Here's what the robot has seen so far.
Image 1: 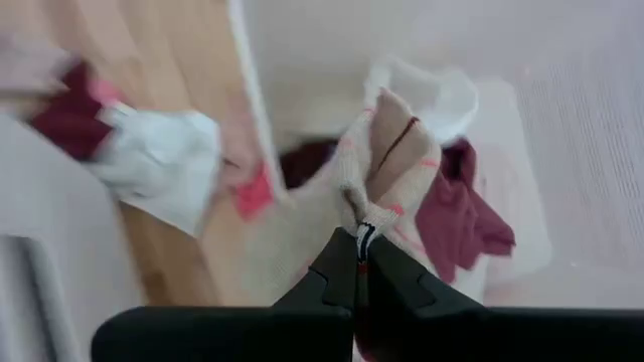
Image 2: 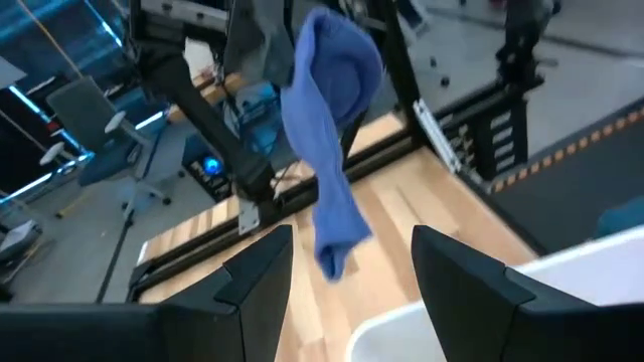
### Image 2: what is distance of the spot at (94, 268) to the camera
2624 millimetres.

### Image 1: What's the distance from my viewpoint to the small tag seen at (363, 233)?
93 millimetres.

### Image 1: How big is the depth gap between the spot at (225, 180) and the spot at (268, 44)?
150 millimetres.

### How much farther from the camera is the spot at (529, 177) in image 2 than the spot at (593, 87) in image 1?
1154 millimetres.

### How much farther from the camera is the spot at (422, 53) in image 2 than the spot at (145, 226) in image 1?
2504 millimetres.

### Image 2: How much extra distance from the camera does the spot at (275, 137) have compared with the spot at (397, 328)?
2296 millimetres.

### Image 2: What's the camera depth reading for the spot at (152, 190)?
3015 millimetres.

